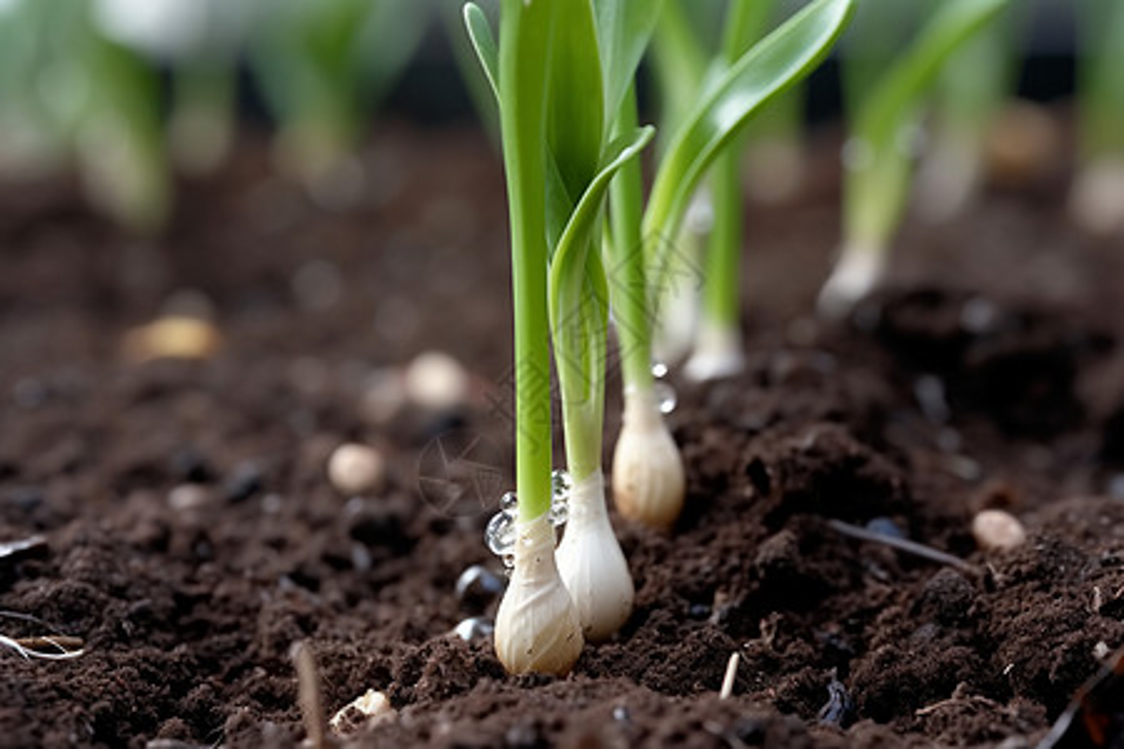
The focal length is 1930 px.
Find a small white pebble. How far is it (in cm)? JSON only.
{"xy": [171, 340], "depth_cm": 47.6}
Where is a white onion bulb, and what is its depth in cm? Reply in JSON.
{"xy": [595, 562], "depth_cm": 29.1}
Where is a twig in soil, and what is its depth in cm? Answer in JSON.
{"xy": [900, 545], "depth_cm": 31.7}
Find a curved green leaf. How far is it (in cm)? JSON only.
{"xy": [585, 283], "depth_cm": 28.5}
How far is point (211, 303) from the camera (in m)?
0.54
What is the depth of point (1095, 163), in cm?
56.7
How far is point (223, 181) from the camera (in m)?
0.63
